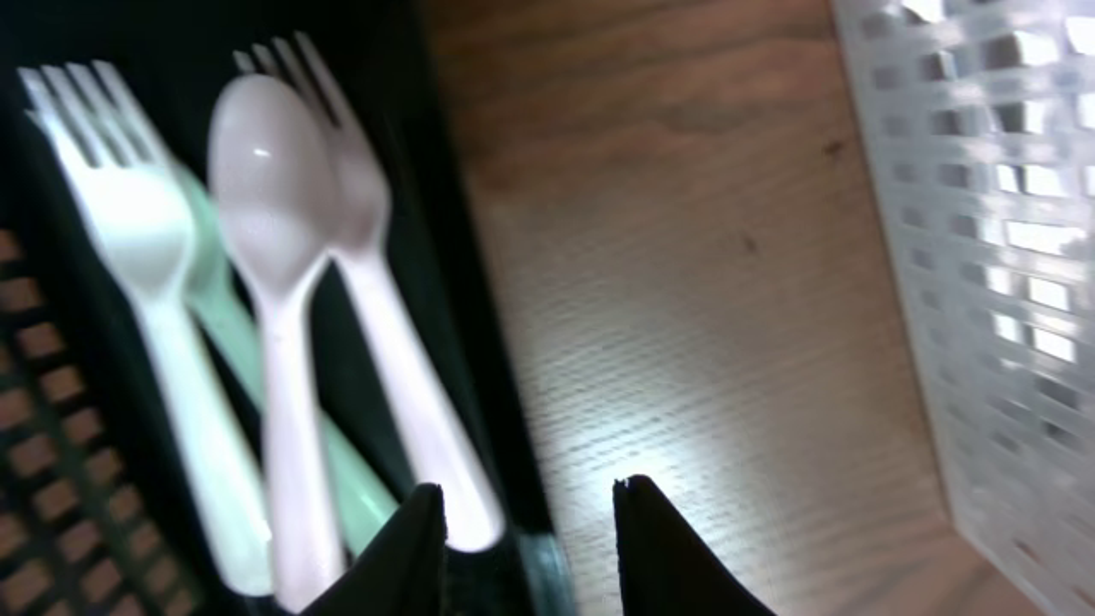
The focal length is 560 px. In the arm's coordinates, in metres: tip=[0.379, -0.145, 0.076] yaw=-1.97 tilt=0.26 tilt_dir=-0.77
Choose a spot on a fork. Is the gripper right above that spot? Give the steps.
Fork: pixel (438, 447)
Going straight down, the gripper lands at: (522, 356)
Error right in the picture ~ -0.027 m
Error up in the picture ~ -0.026 m
Picture right, in the arm's axes = (cos(yaw), sin(yaw)) = (cos(-1.97), sin(-1.97)) = (-0.389, -0.921)
Picture up, in the arm's axes = (-sin(yaw), cos(yaw)) = (0.921, -0.389)
Move = error right * picture right + error up * picture up = -0.027 * (-0.389, -0.921) + (-0.026) * (0.921, -0.389) = (-0.013, 0.035) m
Goal = tip + move = (0.379, -0.145) + (-0.013, 0.035) = (0.366, -0.110) m
Distance to move = sqrt((-0.013)**2 + 0.035**2) = 0.037 m
Lined up (within 0.02 m)? 0.037 >= 0.02, so no
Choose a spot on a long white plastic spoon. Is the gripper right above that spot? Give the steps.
Long white plastic spoon: pixel (271, 177)
Going straight down, the gripper lands at: (522, 356)
Error right in the picture ~ -0.066 m
Error up in the picture ~ 0.056 m
Picture right, in the arm's axes = (cos(yaw), sin(yaw)) = (cos(-1.97), sin(-1.97)) = (-0.389, -0.921)
Picture up, in the arm's axes = (-sin(yaw), cos(yaw)) = (0.921, -0.389)
Move = error right * picture right + error up * picture up = -0.066 * (-0.389, -0.921) + 0.056 * (0.921, -0.389) = (0.077, 0.039) m
Goal = tip + move = (0.379, -0.145) + (0.077, 0.039) = (0.456, -0.106) m
Distance to move = sqrt(0.077**2 + 0.039**2) = 0.086 m
Lined up (within 0.02 m)? 0.086 >= 0.02, so no
